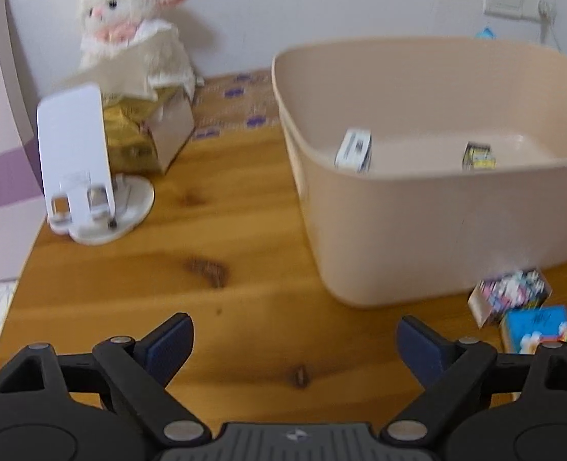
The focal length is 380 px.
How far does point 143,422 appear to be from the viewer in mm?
63

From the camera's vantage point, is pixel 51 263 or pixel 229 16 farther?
pixel 229 16

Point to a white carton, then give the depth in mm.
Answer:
(353, 149), 263 mm

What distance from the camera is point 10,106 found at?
0.437m

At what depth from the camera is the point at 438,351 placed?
103mm

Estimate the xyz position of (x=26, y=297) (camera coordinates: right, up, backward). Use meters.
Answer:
(-0.226, -0.059, -0.276)

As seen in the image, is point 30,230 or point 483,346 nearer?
point 483,346

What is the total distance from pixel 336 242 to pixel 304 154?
0.051 metres

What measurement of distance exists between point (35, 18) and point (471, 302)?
67.0 centimetres

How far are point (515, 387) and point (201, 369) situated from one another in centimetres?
18.6

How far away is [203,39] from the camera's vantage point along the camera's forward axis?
520 millimetres

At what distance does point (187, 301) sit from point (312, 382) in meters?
0.107

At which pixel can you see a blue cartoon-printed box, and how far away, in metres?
(537, 329), 0.190 metres

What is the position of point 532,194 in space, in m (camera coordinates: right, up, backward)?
(0.125, 0.018, -0.163)

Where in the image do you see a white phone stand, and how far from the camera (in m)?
(78, 161), 0.275 m

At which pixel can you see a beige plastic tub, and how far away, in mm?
[473, 222], 175 mm

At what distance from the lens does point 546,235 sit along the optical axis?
0.639 feet

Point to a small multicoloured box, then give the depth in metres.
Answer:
(511, 292), 0.211 metres

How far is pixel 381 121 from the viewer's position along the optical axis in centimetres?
34.5

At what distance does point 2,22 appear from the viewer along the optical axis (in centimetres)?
39.1

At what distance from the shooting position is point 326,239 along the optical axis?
20.4 cm

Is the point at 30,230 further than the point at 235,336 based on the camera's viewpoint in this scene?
Yes

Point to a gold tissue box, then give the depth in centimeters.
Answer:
[142,135], 34.8 centimeters
